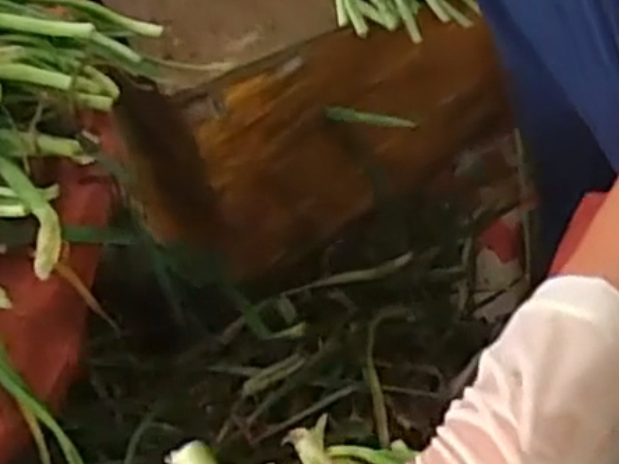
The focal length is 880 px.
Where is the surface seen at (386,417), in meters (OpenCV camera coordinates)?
(0.055, 0.128, 0.627)

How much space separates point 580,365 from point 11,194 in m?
0.312

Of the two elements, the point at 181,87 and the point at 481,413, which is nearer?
the point at 481,413

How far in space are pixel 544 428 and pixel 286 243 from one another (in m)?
0.634

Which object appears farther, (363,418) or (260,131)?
(260,131)

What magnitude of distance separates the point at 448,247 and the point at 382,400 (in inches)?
12.10

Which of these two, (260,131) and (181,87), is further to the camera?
(260,131)

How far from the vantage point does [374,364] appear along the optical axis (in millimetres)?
677

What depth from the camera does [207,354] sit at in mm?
692

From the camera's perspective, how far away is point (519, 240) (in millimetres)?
933

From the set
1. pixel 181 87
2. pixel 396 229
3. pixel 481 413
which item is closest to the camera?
pixel 481 413

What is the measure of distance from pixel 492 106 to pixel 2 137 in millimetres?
647

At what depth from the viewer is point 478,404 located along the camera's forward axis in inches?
10.23

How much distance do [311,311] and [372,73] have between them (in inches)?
8.42

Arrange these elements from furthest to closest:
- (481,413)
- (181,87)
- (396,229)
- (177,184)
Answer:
(396,229), (177,184), (181,87), (481,413)

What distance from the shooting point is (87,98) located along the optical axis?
0.494m

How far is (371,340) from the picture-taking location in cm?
69.5

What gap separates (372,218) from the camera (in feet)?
3.075

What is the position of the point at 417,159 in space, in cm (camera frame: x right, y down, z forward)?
(12.2, -8.1, 97.8)

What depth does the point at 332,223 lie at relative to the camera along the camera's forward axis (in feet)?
2.969

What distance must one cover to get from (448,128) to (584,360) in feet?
2.407

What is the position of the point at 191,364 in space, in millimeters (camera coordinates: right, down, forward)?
(-87, 98, 687)

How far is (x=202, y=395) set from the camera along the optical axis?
0.666 m
